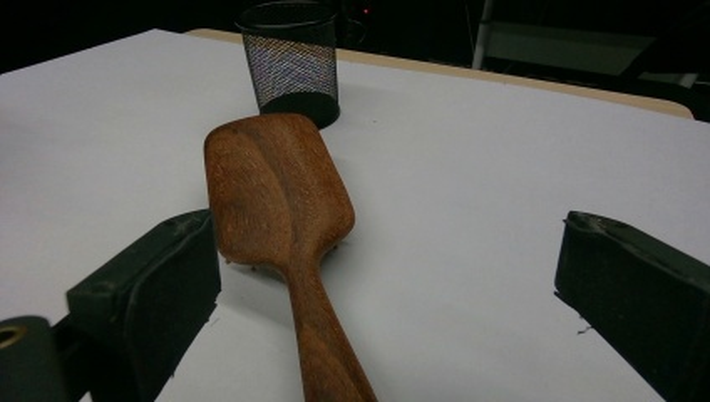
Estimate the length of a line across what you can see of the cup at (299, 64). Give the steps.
Real size ~ 7.5 cm
Opposite edges: (250, 66), (335, 63)
Apparent size = sqrt((335 - 250)**2 + (66 - 63)**2) = 85 px
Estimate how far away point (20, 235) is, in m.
0.25
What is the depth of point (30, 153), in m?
0.33
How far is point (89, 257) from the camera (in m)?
0.23
